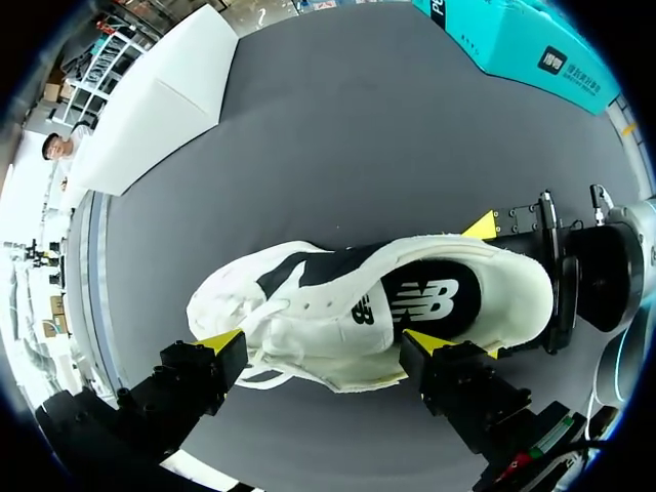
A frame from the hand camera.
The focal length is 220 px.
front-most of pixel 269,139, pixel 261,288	pixel 261,288
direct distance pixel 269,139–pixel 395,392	314mm
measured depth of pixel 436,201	181mm
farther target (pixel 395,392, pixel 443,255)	pixel 395,392
